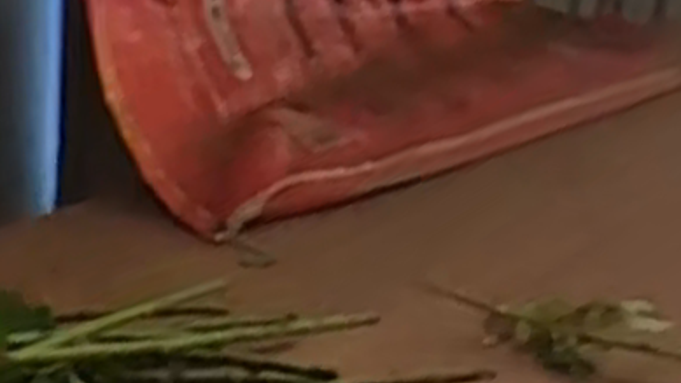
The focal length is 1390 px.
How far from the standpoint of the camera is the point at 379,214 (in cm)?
125.2

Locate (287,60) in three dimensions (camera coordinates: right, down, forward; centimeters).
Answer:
(-5.7, -14.2, 151.1)

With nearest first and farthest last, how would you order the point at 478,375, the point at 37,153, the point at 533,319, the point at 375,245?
the point at 478,375 < the point at 533,319 < the point at 375,245 < the point at 37,153

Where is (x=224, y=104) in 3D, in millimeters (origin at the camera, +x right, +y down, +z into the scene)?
(-117, -89, 1413)

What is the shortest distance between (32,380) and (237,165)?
19.46 inches

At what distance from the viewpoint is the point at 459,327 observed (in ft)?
3.465

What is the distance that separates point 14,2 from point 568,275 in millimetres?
579

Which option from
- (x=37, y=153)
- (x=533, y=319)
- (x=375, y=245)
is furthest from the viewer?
(x=37, y=153)

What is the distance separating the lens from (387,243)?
4.071 feet

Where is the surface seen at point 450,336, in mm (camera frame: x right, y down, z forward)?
(82, 108, 1042)

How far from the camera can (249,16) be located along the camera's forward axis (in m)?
1.500

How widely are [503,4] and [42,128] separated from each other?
684 mm

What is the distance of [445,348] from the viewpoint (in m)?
1.034

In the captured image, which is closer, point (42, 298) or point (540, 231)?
point (42, 298)

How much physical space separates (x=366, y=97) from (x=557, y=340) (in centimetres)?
47.3

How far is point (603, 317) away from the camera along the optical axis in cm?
105.9

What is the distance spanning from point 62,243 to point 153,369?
22.1cm

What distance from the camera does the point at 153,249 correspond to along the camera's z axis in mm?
1134

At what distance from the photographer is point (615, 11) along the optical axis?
2170mm

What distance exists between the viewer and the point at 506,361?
3.359 ft

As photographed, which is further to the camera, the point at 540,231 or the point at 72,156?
the point at 72,156

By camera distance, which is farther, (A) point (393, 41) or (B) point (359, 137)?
(A) point (393, 41)

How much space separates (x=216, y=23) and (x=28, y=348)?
0.704 m
